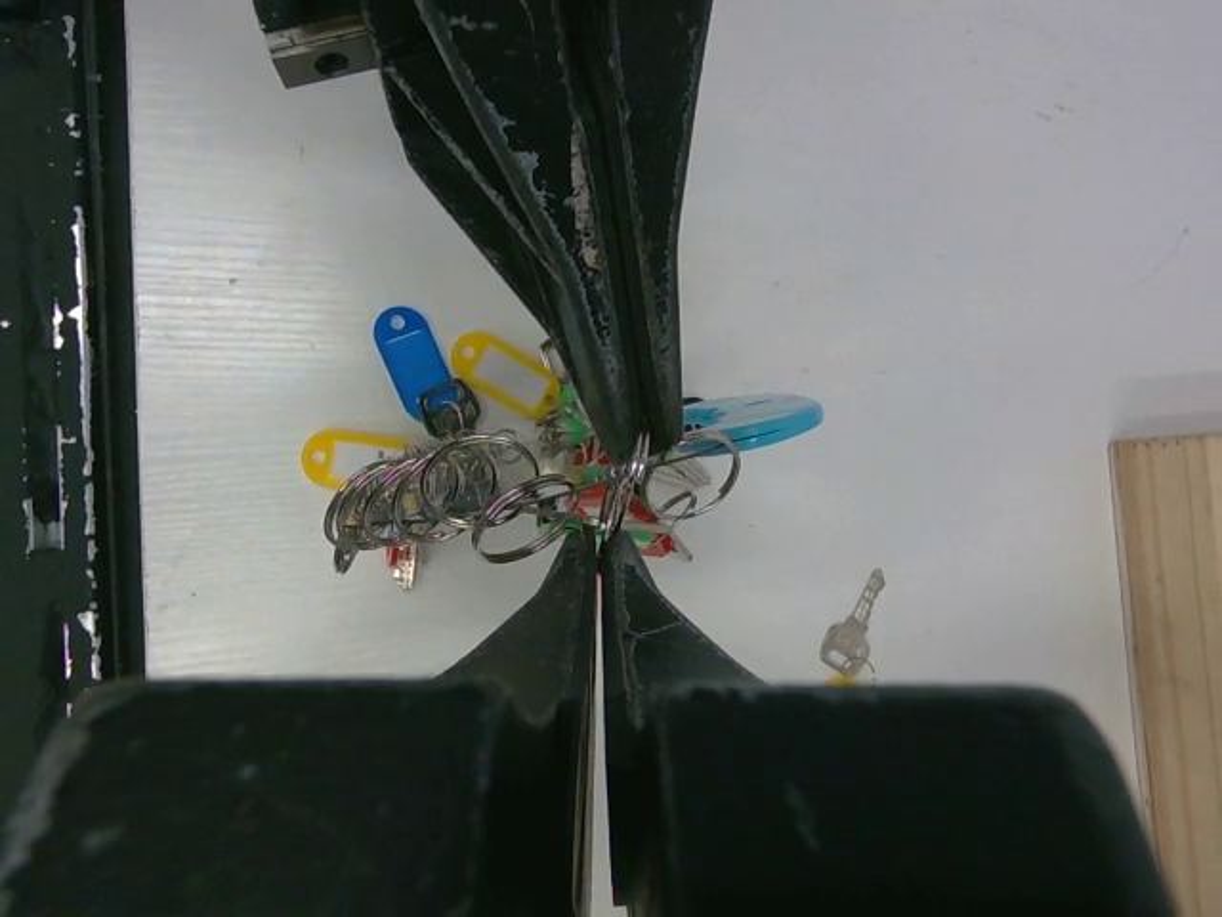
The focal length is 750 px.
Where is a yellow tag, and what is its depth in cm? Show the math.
Pixel: (468, 352)
Edges: (455, 346), (553, 401)
Apparent size = sqrt((553 - 455)**2 + (401 - 346)**2) = 112 px
Real size ~ 4.6 cm
Distance = focal length * real size / apparent size = 750 * 4.6 / 112 = 30.8 cm
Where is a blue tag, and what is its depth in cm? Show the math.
Pixel: (405, 342)
Edges: (390, 308), (427, 392)
Apparent size = sqrt((427 - 390)**2 + (392 - 308)**2) = 92 px
Real size ~ 3.6 cm
Distance = focal length * real size / apparent size = 750 * 3.6 / 92 = 29.3 cm
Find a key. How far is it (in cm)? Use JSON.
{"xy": [846, 648], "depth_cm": 35.3}
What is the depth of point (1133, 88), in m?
0.43
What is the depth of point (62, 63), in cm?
26.2
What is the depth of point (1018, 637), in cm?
38.7
